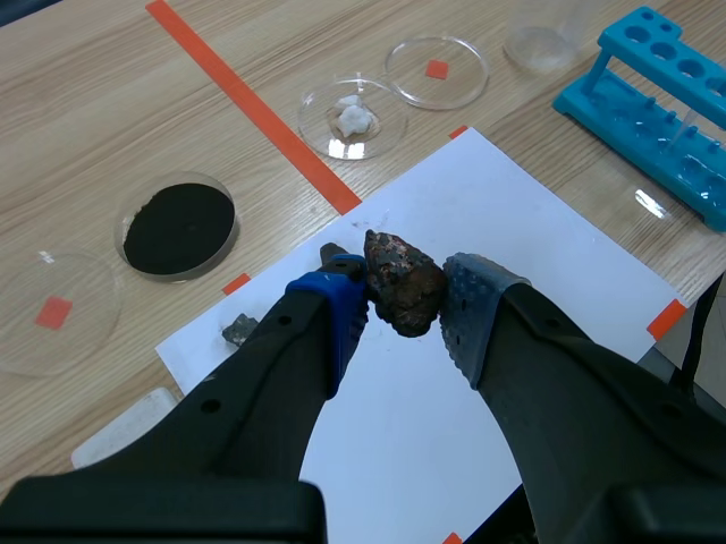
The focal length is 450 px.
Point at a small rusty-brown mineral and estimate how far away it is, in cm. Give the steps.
Location: (406, 283)
Opposite edges: (368, 265), (438, 310)
Size in pixels = sqrt((438 - 368)^2 + (310 - 265)^2) = 83 px
Physical size ≈ 2.7 cm
Distance = focal length * physical size / size in pixels = 450 * 2.7 / 83 = 14.6 cm
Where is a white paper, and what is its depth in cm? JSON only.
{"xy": [410, 461], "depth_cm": 26.1}
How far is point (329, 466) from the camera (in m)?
0.26
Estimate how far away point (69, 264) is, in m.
0.32
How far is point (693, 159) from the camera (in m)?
0.34
